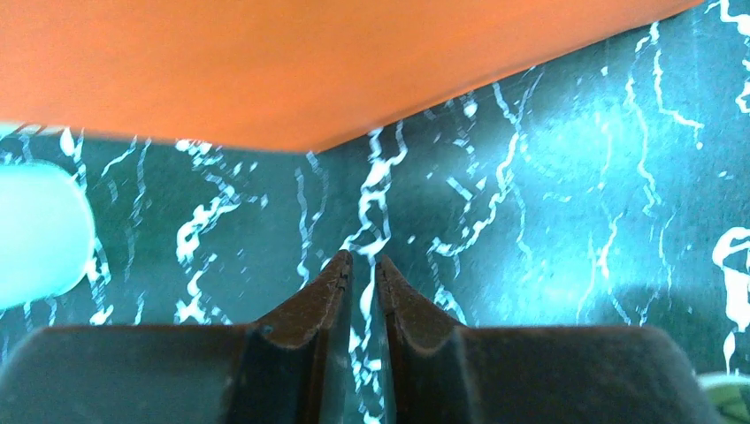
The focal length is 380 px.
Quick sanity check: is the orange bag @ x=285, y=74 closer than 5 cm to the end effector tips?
No.

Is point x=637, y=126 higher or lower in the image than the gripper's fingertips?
Higher.

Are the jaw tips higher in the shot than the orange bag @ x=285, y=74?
No.

